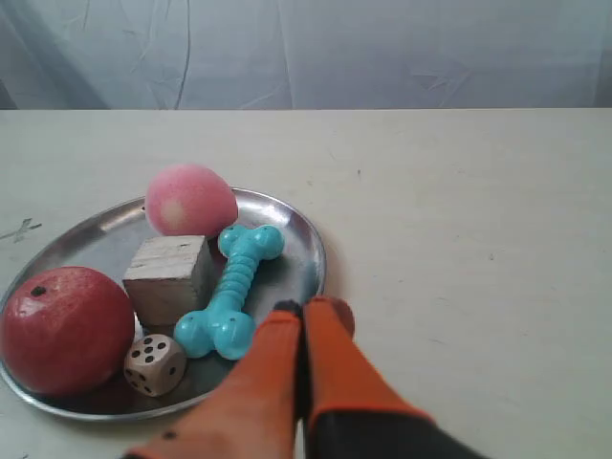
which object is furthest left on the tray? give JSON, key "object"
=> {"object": "red apple"}
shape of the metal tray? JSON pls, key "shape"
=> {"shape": "round"}
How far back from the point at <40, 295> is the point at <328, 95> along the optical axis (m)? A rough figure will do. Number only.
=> 0.52
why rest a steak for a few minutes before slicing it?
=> Resting helps the meat hold on to its juices when you cut it.
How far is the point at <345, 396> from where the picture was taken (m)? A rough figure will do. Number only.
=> 0.08
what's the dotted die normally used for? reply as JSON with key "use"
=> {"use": "rolling random numbers in games"}
